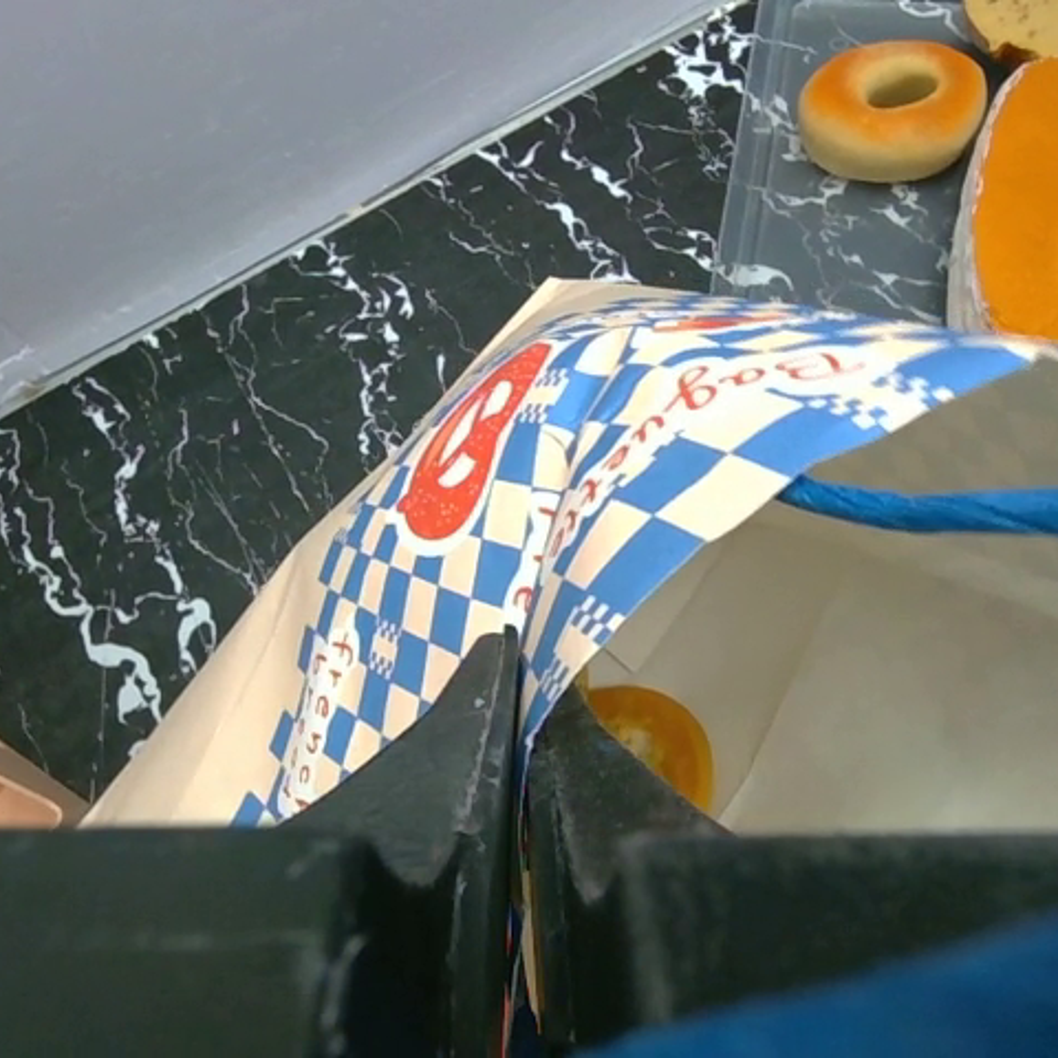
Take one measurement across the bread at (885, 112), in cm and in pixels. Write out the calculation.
Real size ~ 9.5 cm
Opposite edges: (799, 112), (984, 112)
Size in pixels = 984 - 799 = 185 px
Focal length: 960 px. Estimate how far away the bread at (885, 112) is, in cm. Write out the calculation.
Distance = focal length * real size / size in pixels = 960 * 9.5 / 185 = 49.3 cm
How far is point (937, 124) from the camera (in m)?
0.50
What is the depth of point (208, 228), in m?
0.55
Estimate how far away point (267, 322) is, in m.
0.55
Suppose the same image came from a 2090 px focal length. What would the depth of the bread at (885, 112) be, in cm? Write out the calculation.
Distance = focal length * real size / size in pixels = 2090 * 9.5 / 185 = 107.3 cm
